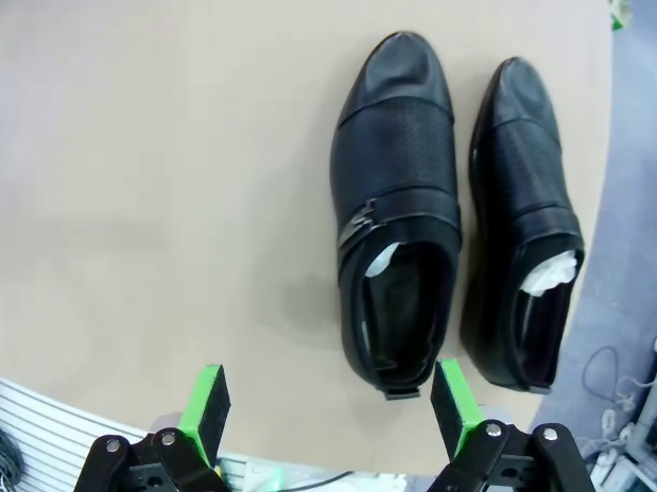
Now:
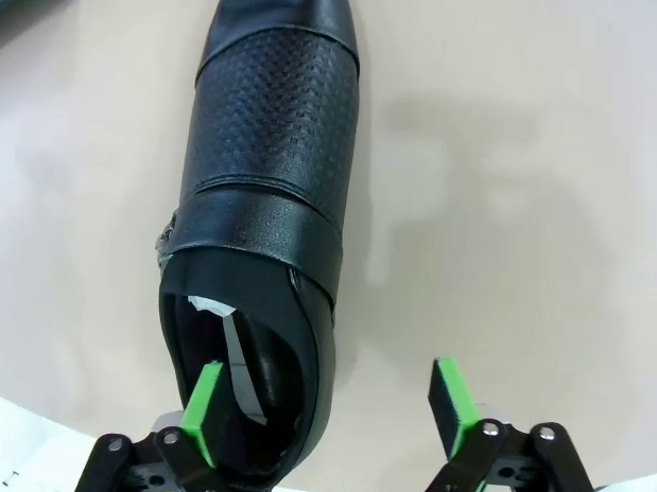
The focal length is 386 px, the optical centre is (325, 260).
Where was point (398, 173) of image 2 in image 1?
[72, 177]
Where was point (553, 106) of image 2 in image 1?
[158, 145]
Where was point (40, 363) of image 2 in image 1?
out of view
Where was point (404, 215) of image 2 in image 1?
[72, 202]
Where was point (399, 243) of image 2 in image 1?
[68, 217]
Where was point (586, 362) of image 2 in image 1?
[178, 323]
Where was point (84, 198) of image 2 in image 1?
out of view
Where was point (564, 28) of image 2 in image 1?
[181, 93]
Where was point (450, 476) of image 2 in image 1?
on the gripper
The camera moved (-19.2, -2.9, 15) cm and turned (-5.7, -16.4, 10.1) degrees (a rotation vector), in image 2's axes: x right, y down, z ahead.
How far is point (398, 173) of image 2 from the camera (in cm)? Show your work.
Match in image 1: (72, 177)
Lens distortion: too large to triangulate
Depth ≈ 19.5 cm
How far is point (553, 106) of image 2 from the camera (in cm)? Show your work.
Match in image 1: (158, 145)
Lens distortion: too large to triangulate
Depth ≈ 16.7 cm
